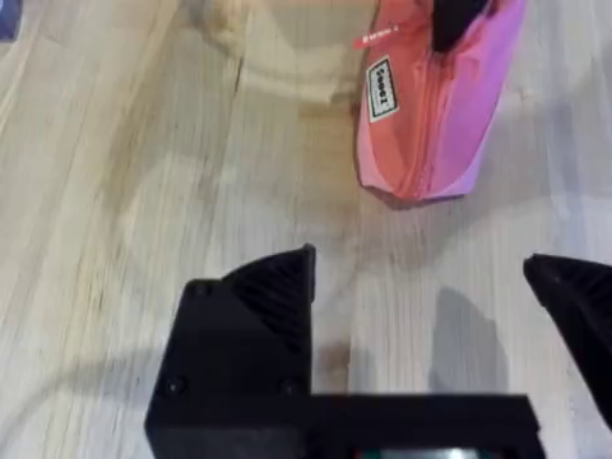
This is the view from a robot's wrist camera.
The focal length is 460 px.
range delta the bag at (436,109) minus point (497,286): -1.7 in.
